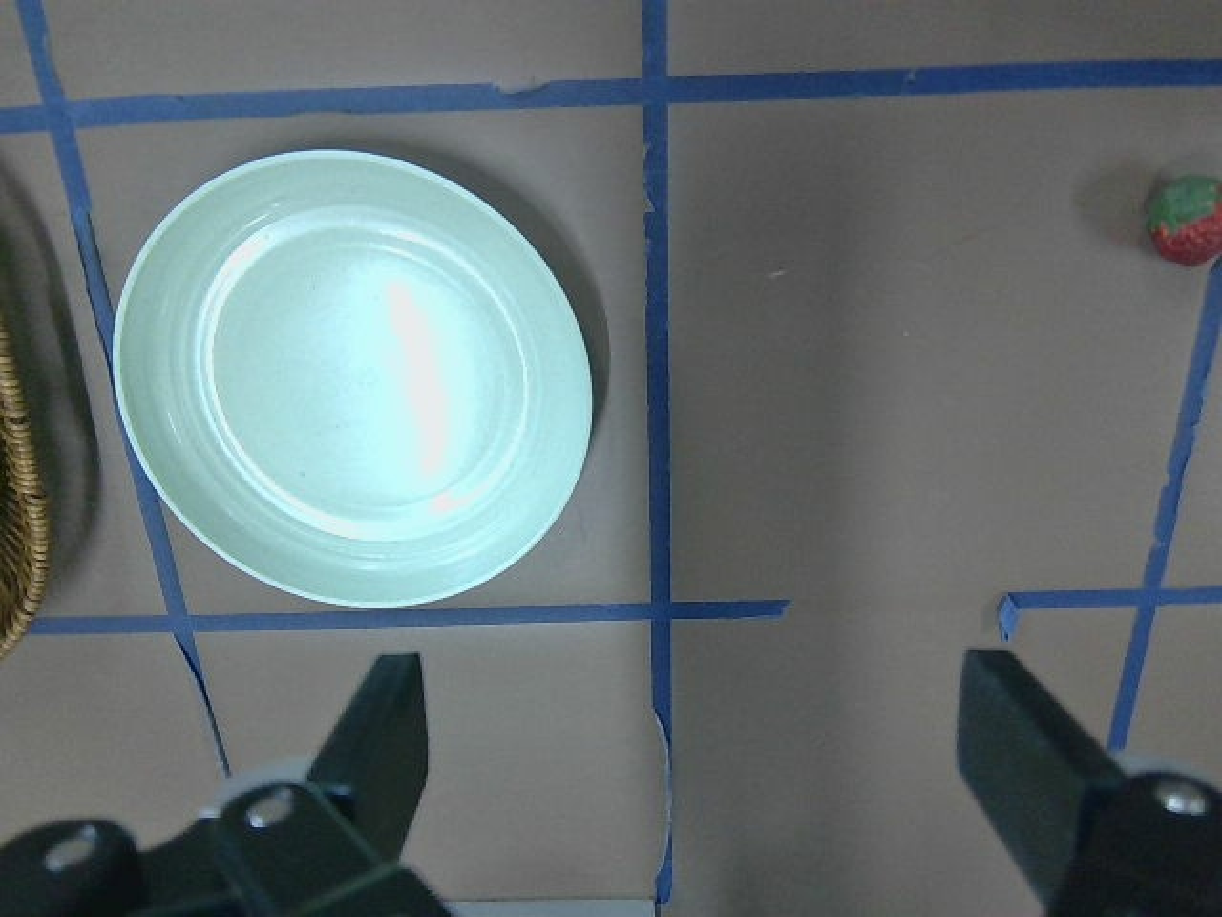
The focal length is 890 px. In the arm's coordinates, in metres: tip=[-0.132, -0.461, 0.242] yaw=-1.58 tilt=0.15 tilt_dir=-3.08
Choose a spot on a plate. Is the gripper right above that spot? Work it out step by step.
Plate: at (354, 379)
Spot straight below the gripper: (657, 346)
Error right in the image ≈ -0.131 m
Error up in the image ≈ -0.011 m
Image right, in the arm's axes = (cos(yaw), sin(yaw)) = (cos(-1.58), sin(-1.58)) = (-0.009, -1.000)
Image up, in the arm's axes = (-sin(yaw), cos(yaw)) = (1.000, -0.009)
Move = error right × image right + error up × image up = -0.131 × (-0.009, -1.000) + (-0.011) × (1.000, -0.009) = (-0.010, 0.131) m
Target = tip + move = (-0.132, -0.461) + (-0.010, 0.131) = (-0.142, -0.330) m
Distance to move = √((-0.010)² + 0.131²) = 0.131 m
Lined up (within 0.02 m)? 0.131 ≥ 0.02, so no
